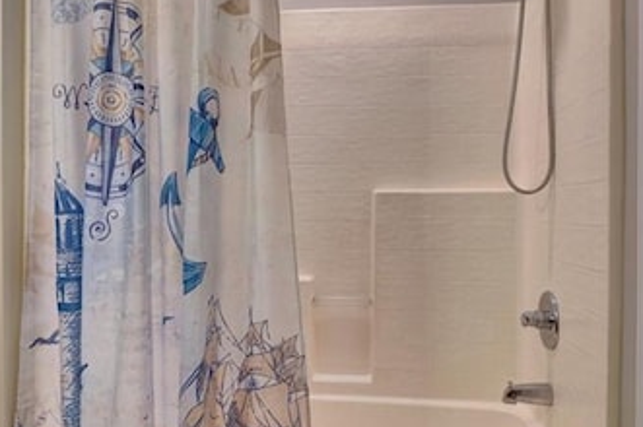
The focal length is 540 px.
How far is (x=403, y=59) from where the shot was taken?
7.08 ft

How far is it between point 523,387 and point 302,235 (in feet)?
3.21

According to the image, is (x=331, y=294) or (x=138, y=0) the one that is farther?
(x=331, y=294)

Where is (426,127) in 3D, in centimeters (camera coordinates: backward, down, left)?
(-215, -35, -42)

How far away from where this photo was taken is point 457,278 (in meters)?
2.12

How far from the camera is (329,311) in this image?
2.20 metres

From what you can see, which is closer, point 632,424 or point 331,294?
point 632,424

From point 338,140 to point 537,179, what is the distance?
30.0 inches

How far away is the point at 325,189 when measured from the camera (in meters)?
2.19

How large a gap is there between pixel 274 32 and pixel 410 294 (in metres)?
1.20

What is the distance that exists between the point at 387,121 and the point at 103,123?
46.1 inches

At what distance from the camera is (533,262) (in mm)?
1952

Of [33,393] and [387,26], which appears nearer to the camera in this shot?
[33,393]

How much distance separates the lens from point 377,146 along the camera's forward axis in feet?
7.11

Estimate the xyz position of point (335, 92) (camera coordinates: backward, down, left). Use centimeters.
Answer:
(-218, -49, -6)

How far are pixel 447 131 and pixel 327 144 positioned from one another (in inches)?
19.0

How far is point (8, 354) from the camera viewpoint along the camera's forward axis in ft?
4.47

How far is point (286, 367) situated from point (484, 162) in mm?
1236

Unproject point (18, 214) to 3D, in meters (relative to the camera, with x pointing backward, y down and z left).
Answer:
(-1.40, 0.00, 0.79)

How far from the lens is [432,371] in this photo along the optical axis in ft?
6.95

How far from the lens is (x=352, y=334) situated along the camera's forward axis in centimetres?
219
